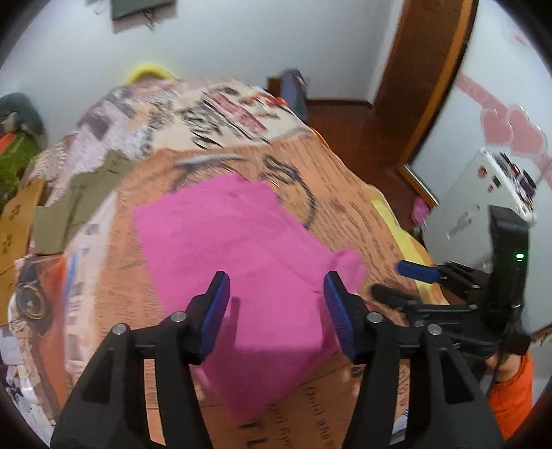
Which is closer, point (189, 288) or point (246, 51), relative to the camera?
point (189, 288)

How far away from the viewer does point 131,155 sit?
0.391 m

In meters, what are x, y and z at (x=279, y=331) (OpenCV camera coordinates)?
(0.002, 0.082, 0.145)

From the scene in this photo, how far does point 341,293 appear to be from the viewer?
96 mm

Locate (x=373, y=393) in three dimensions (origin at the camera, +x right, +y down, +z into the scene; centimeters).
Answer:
(2.7, 4.8, 4.0)

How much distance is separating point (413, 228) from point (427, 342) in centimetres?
119.8

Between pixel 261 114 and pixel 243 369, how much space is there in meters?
0.514

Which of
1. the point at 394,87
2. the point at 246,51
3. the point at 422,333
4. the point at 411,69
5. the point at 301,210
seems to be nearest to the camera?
the point at 422,333

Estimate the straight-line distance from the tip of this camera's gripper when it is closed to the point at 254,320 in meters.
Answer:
0.049

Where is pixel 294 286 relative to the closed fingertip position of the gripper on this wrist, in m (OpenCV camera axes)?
(0.015, 0.020, 0.048)

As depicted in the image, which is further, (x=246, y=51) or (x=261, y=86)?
(x=261, y=86)

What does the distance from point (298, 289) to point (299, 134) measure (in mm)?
360

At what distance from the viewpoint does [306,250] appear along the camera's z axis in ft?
0.690

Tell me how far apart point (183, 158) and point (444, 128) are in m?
1.316

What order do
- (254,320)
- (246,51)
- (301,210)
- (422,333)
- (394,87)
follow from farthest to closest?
(394,87)
(246,51)
(301,210)
(254,320)
(422,333)

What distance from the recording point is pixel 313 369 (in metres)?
0.132

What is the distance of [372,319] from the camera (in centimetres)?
7.2

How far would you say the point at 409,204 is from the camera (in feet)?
3.717

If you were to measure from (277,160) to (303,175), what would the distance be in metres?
0.059

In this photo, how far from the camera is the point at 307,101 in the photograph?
1.713 meters

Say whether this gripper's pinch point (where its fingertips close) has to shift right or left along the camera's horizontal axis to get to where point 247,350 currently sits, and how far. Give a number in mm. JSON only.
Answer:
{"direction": "left", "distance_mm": 21}

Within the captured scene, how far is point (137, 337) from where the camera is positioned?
2.44 inches

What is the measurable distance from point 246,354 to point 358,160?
144.3 centimetres

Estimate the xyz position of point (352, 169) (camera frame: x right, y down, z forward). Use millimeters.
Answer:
(486, -347, 1281)

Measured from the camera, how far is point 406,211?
1.096 metres

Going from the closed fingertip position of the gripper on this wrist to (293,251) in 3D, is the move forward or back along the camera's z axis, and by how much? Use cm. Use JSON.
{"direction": "forward", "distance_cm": 7.8}

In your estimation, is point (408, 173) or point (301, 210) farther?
point (408, 173)
